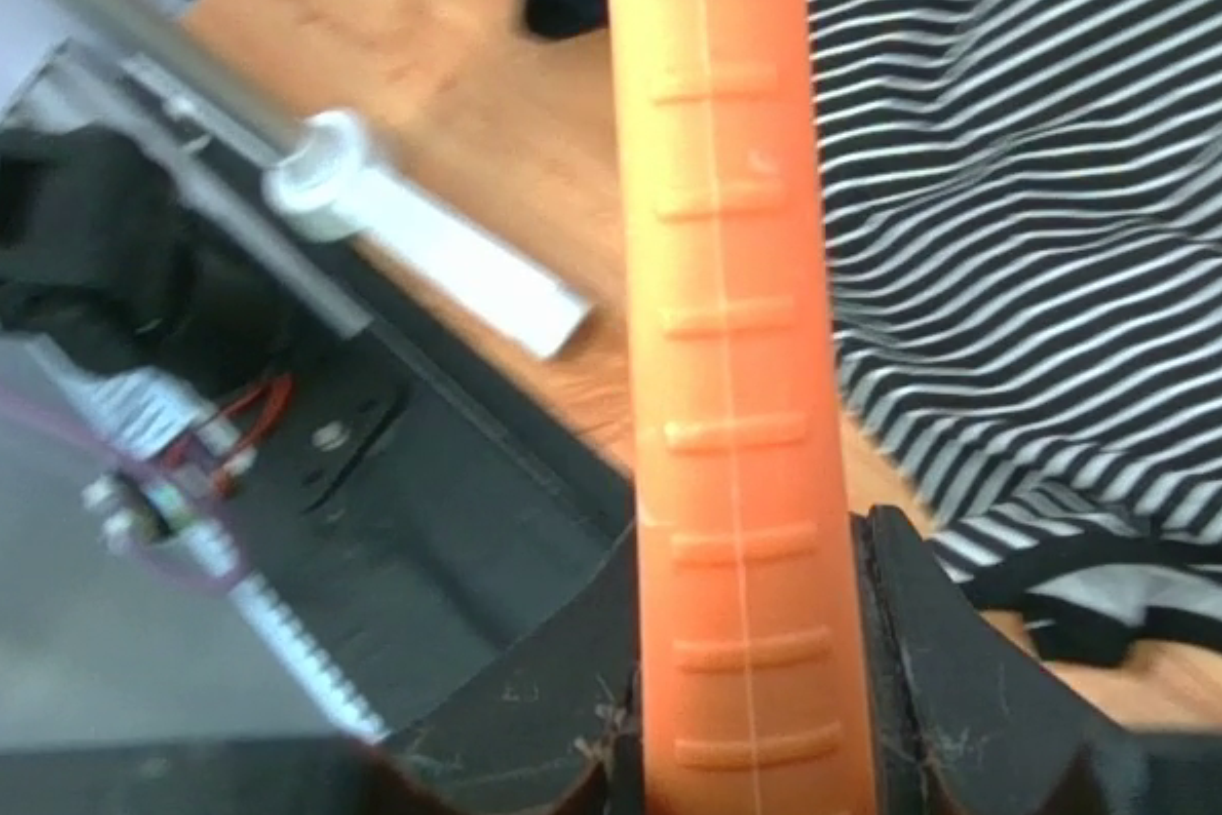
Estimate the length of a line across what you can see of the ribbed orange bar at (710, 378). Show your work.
True size ≈ 1.4 cm
Endpoints: (631, 383), (834, 371)
Size in the image = √((834 − 631)² + (383 − 371)²) = 203 px
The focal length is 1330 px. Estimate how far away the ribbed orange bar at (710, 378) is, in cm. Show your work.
Distance from the camera = focal length × true size / size in the image = 1330 × 1.4 / 203 = 9.2 cm
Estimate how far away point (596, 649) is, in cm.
9.7
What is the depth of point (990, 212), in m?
0.491
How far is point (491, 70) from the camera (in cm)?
64.5
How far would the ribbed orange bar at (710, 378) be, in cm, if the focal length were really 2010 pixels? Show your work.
Distance from the camera = focal length × true size / size in the image = 2010 × 1.4 / 203 = 13.9 cm
